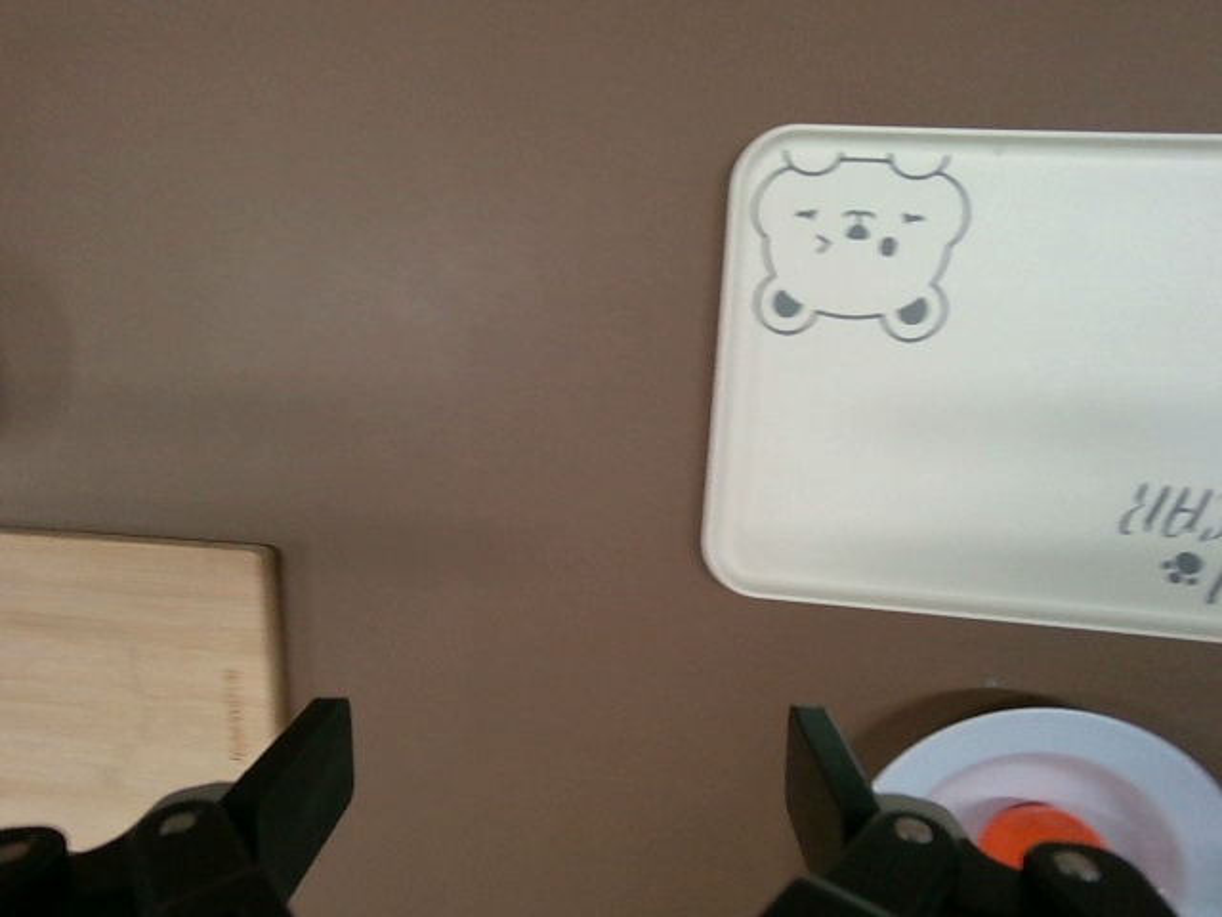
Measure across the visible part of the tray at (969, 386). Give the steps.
Physical span ≈ 27.1 cm
Opposite edges: (961, 613), (973, 130)
Span in the image = √((973 - 961)² + (613 - 130)²) = 483 px
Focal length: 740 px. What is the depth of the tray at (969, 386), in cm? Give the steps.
Depth = focal length · physical span / span in the image = 740 · 27.1 / 483 = 41.5 cm
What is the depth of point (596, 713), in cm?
48.1
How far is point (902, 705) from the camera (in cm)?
45.2
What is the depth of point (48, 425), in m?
0.503
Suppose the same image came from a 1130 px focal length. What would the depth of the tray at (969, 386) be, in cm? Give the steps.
Depth = focal length · physical span / span in the image = 1130 · 27.1 / 483 = 63.4 cm
